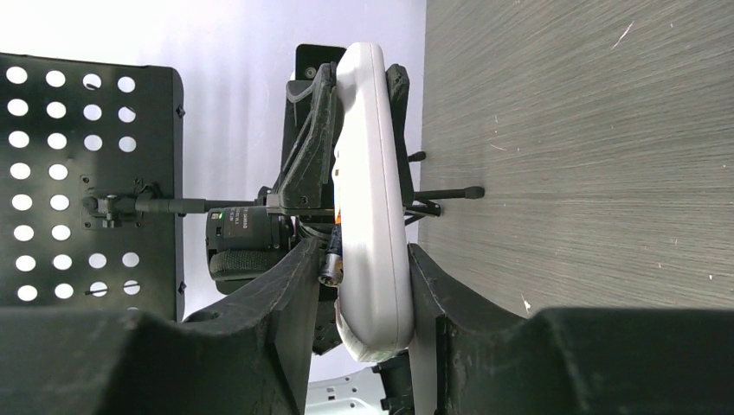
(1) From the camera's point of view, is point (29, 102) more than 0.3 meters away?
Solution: Yes.
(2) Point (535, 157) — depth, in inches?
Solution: Point (535, 157) appears at a camera distance of 17.1 inches.
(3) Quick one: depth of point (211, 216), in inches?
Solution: The depth of point (211, 216) is 10.9 inches.
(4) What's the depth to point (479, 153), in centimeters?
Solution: Along the camera's viewing axis, point (479, 153) is 54.6 centimeters out.
